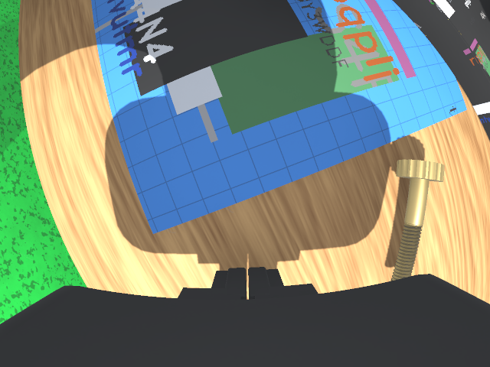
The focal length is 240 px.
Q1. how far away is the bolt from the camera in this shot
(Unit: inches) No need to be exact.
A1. 4

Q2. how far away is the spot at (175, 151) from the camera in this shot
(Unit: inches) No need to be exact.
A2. 5

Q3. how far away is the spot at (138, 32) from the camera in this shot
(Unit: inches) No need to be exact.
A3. 5

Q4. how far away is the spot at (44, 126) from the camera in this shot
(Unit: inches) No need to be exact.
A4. 5

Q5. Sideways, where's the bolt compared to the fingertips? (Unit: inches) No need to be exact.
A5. 3 to the right

